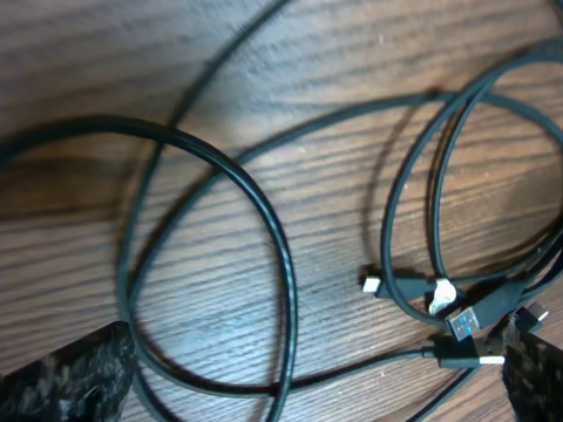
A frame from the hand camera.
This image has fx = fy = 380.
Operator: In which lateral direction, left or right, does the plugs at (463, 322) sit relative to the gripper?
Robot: right
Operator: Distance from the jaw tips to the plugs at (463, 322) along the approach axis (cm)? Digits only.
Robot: 6.3
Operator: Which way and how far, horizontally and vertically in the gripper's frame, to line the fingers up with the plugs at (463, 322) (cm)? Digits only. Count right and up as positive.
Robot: [6.4, -5.0]
